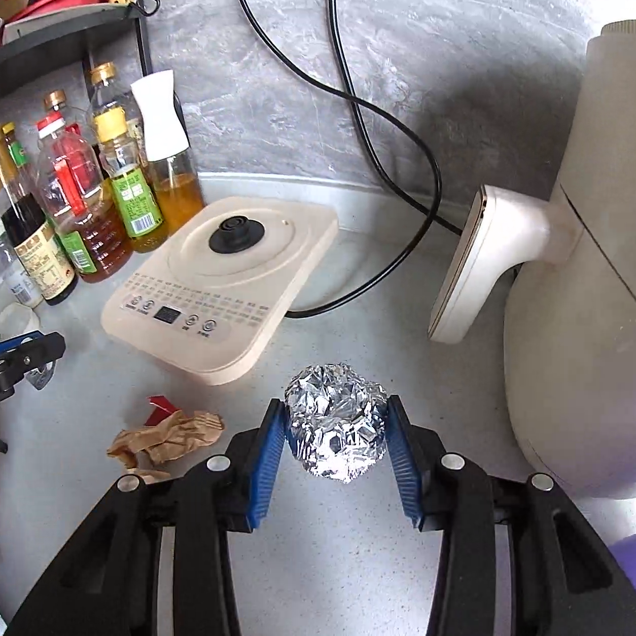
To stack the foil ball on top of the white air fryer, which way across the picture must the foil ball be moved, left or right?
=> Right
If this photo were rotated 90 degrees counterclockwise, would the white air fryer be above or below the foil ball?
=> Above
